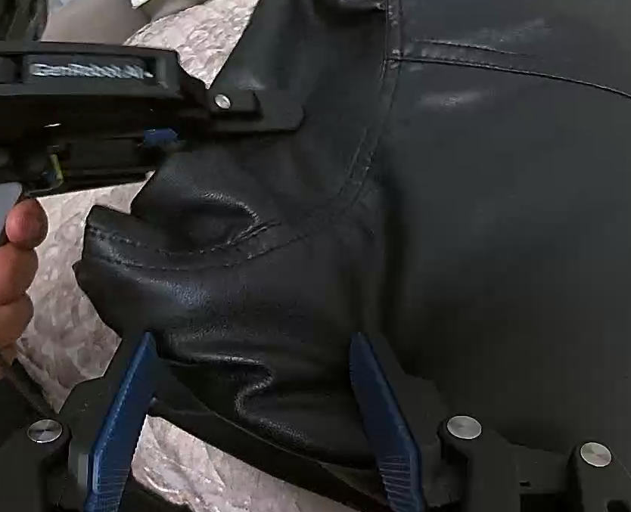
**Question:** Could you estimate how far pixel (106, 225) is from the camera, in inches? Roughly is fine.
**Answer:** 6 inches

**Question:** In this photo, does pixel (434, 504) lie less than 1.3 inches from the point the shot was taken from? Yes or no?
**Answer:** no

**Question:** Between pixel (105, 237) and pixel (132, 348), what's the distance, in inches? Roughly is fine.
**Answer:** 2 inches

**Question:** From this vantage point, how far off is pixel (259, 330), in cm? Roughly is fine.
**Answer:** 13 centimeters

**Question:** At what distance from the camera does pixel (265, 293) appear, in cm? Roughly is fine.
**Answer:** 14 centimeters

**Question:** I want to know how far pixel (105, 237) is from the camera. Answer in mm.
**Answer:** 140 millimeters

